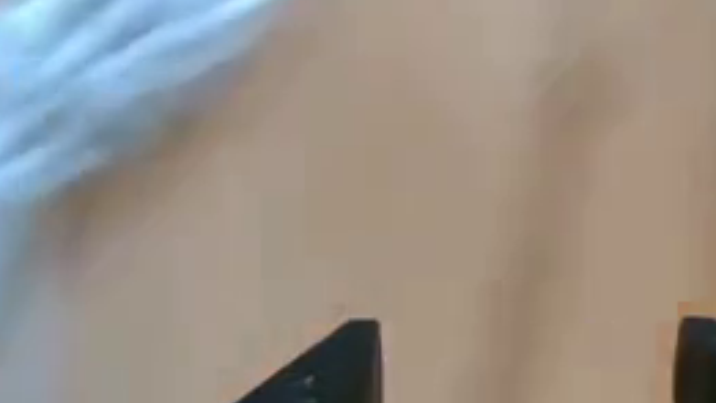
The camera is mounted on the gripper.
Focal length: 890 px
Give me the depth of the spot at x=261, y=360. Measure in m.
0.161 metres.

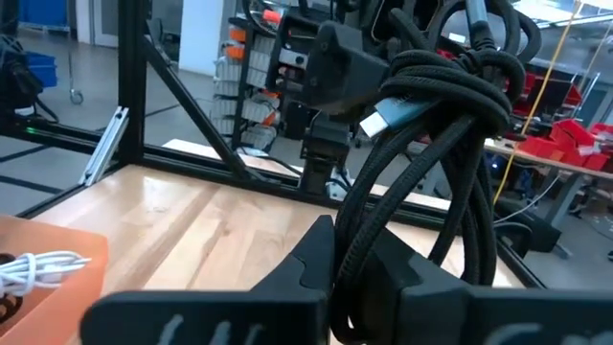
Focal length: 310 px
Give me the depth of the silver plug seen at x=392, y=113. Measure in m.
0.086 metres.

